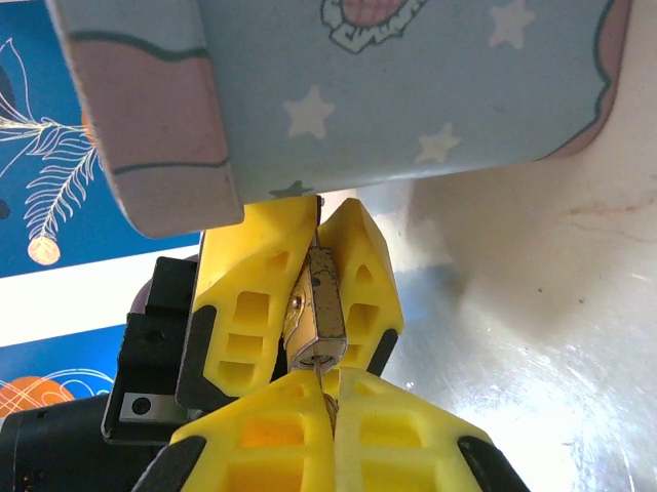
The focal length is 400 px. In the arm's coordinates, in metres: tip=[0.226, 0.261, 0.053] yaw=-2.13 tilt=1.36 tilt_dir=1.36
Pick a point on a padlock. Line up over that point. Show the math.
Padlock: at (315, 308)
Where the gripper would land: (512, 351)
Gap right in the image ≈ -0.016 m
Gap up in the image ≈ 0.011 m
Image right, in the arm's axes = (cos(yaw), sin(yaw)) = (cos(-2.13), sin(-2.13)) = (-0.531, -0.848)
Image up, in the arm's axes = (-sin(yaw), cos(yaw)) = (0.848, -0.531)
Move = gap right * image right + gap up * image up = -0.016 * (-0.531, -0.848) + 0.011 * (0.848, -0.531) = (0.018, 0.008) m
New position = tip + move = (0.226, 0.261) + (0.018, 0.008) = (0.244, 0.269) m
Length of the move = sqrt(0.018^2 + 0.008^2) = 0.01970 m
Lined up to begin with (within 0.02 m)? 0.01970 < 0.02, so yes
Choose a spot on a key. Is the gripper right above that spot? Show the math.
Key: at (331, 407)
Where the gripper would land: (512, 351)
Gap right in the image ≈ 0.011 m (measured parallel to the ground, though from here the point appears left of the landing spot)
Gap up in the image ≈ 0.019 m (measured parallel to the ground, though from here the point appears below the landing spot)
Image right, in the arm's axes = (cos(yaw), sin(yaw)) = (cos(-2.13), sin(-2.13)) = (-0.531, -0.848)
Image up, in the arm's axes = (-sin(yaw), cos(yaw)) = (0.848, -0.531)
Move = gap right * image right + gap up * image up = 0.011 * (-0.531, -0.848) + 0.019 * (0.848, -0.531) = (0.010, -0.019) m
New position = tip + move = (0.226, 0.261) + (0.010, -0.019) = (0.236, 0.242) m
Length of the move = sqrt(0.010^2 + (-0.019)^2) = 0.021 m
Lined up (within 0.02 m)? 0.021 >= 0.02, so no
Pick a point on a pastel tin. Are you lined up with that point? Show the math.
Pastel tin: at (412, 82)
Where the gripper would land: (512, 351)
Gap right in the image ≈ -0.014 m
Gap up in the image ≈ 0.066 m
Image right, in the arm's axes = (cos(yaw), sin(yaw)) = (cos(-2.13), sin(-2.13)) = (-0.531, -0.848)
Image up, in the arm's axes = (-sin(yaw), cos(yaw)) = (0.848, -0.531)
Move = gap right * image right + gap up * image up = -0.014 * (-0.531, -0.848) + 0.066 * (0.848, -0.531) = (0.063, -0.023) m
New position = tip + move = (0.226, 0.261) + (0.063, -0.023) = (0.289, 0.238) m
Length of the move = sqrt(0.063^2 + (-0.023)^2) = 0.067 m
Lined up (within 0.02 m)? 0.067 >= 0.02, so no
